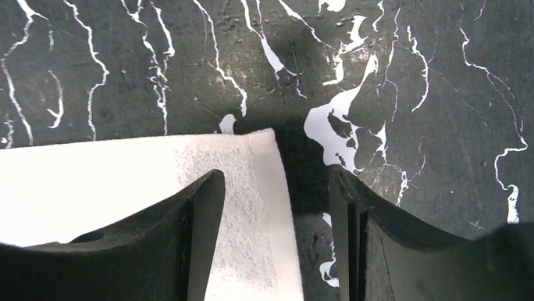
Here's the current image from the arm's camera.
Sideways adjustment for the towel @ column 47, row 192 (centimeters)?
11.7 cm left
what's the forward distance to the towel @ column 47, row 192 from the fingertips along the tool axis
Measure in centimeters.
0.7 cm
